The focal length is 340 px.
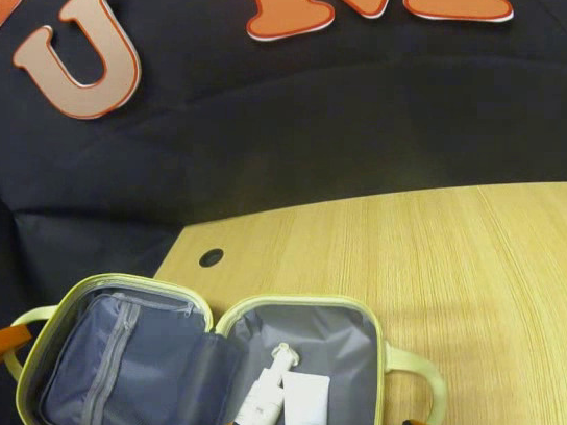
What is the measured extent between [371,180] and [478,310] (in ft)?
1.080

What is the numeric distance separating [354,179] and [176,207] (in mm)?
378

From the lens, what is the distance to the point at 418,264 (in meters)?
0.478

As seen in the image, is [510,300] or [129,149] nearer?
[510,300]

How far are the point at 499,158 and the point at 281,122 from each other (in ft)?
1.254

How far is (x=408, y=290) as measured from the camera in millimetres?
444

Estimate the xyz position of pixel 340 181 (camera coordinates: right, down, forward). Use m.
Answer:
(0.104, -0.067, 0.616)

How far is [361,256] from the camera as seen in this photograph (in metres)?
0.534

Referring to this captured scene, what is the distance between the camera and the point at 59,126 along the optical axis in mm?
526

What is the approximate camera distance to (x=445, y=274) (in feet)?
1.455

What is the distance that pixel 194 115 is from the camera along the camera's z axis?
1.716 feet

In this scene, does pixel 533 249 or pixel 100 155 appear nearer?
pixel 533 249

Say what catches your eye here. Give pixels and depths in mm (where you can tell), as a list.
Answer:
- zipped pocket [107, 379]
- pale green suitcase [227, 393]: 344 mm
- loop handle [420, 382]: 314 mm
- wooden table [529, 319]: 327 mm

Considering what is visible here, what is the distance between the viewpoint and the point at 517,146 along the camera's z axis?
18.69 inches

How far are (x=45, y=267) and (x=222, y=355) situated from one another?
0.669 metres

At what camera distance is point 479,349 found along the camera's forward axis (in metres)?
0.323

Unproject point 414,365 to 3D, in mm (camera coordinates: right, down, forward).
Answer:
(140, 180, 301)
